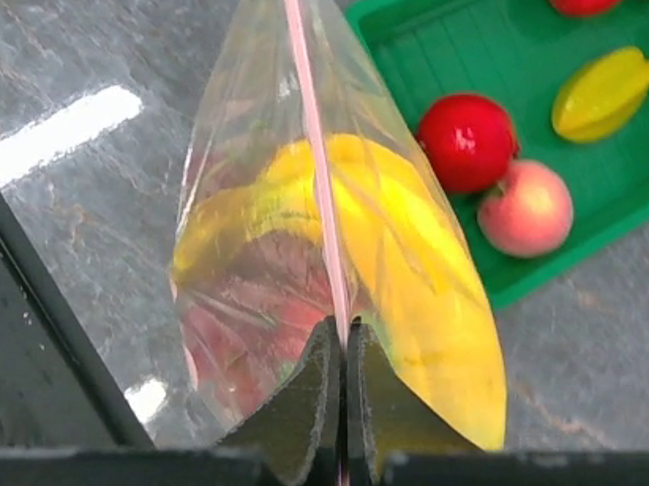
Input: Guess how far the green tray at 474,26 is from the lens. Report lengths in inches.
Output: Around 21 in.
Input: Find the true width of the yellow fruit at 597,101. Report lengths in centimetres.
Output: That'd be about 6 cm.
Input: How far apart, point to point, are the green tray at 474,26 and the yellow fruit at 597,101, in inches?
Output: ~5 in
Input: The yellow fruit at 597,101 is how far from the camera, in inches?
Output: Estimated at 20 in.
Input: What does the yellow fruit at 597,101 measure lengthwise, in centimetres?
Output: Best guess, 9 cm.
